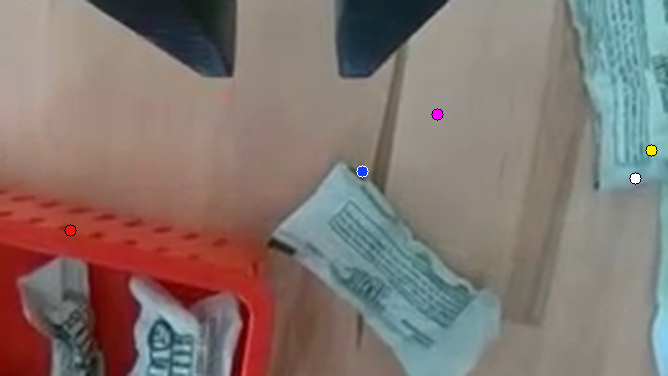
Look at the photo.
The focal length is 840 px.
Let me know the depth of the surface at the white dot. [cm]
Around 18.6cm.
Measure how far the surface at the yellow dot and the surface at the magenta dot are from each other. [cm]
Around 4.8cm.
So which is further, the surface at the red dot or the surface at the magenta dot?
The surface at the magenta dot.
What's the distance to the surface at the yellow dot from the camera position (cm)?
Around 18.0cm.
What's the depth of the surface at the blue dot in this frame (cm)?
Around 20.2cm.
